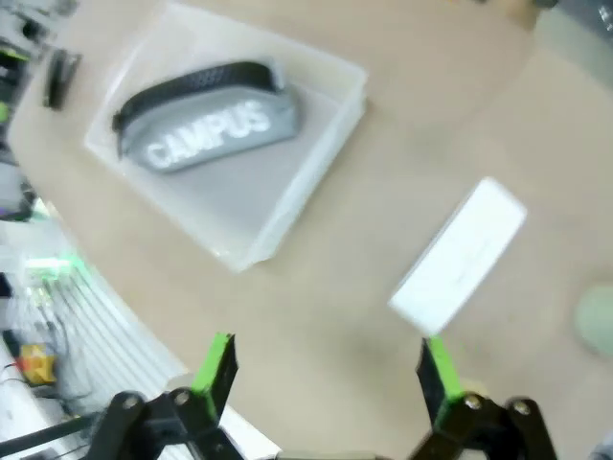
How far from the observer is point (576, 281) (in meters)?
0.281

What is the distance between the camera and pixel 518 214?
24.5 cm

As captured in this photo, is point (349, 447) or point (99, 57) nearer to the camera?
point (349, 447)

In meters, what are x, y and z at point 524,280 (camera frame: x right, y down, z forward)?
(0.217, 0.042, 0.298)

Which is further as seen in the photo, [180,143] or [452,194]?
[180,143]

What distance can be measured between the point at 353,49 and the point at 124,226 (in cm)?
37.5

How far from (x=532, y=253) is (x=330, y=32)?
33.8 centimetres

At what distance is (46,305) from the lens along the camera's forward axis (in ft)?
2.073

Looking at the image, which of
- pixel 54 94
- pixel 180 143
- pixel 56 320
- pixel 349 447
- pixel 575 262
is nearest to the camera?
pixel 575 262

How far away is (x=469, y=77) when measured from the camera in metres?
0.323

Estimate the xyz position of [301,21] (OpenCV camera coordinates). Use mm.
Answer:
(-8, -274, 378)

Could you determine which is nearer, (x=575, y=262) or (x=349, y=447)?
(x=575, y=262)

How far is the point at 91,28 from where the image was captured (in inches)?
19.59

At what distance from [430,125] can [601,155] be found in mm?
207

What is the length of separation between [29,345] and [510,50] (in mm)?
1091

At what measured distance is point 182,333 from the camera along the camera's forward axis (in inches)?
15.73

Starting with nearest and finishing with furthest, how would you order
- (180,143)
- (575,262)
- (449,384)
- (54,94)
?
(449,384) < (575,262) < (180,143) < (54,94)

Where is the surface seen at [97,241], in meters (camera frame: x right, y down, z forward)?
(-0.312, 0.005, 0.448)

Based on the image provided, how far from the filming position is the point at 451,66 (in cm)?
32.9

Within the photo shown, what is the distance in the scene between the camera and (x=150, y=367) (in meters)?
0.570

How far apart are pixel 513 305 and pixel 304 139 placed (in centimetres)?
28.2

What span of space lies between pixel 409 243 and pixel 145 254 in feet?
1.072

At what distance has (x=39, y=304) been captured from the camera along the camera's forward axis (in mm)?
607
